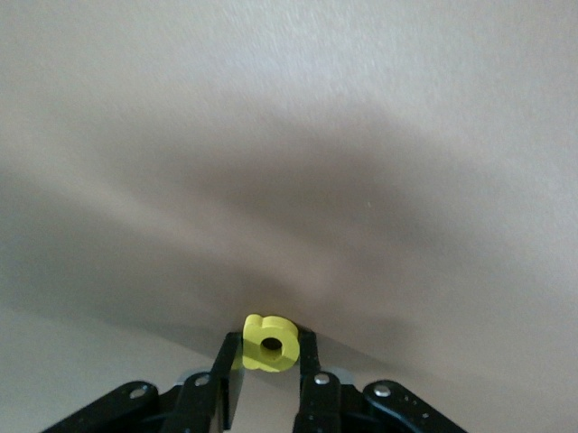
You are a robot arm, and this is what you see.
1. For this image, determine the depth of point x=349, y=59.
0.119m
2. the depth at point x=290, y=209?
0.137m
3. In three-dimensional space, how far apart are point x=446, y=70 and point x=56, y=376?
0.220m
